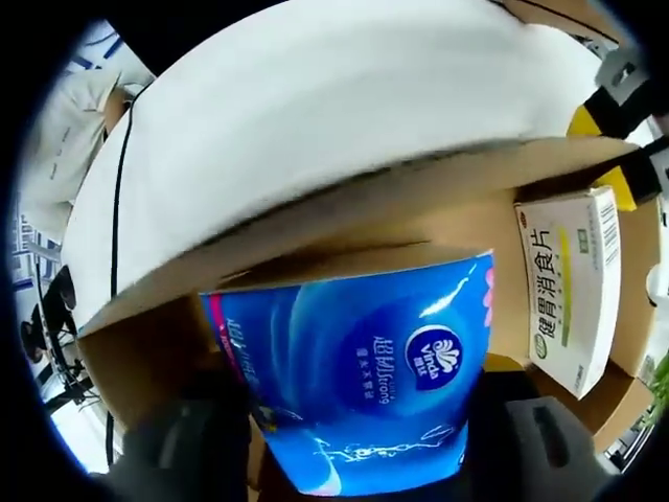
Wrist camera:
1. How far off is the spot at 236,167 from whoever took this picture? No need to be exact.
11 cm
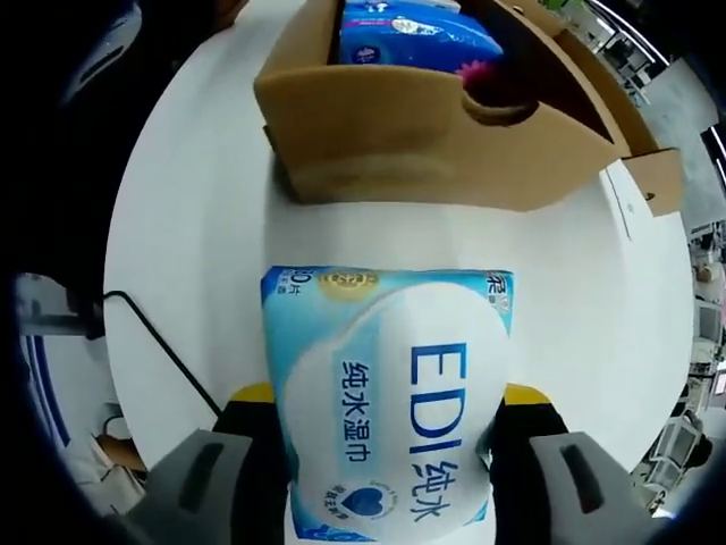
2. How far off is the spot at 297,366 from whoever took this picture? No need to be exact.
6 cm
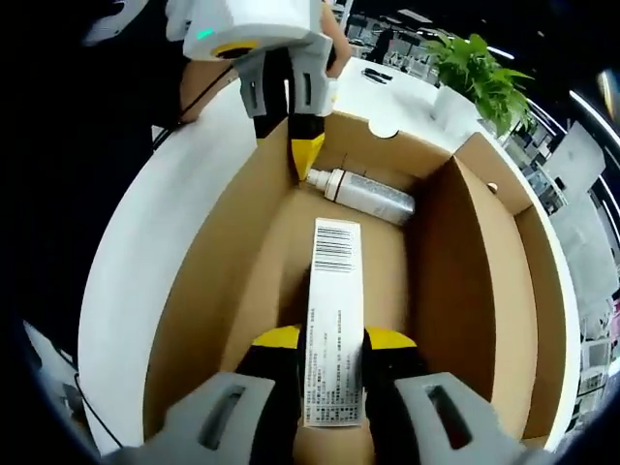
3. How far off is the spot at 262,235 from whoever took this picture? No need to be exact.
16 cm
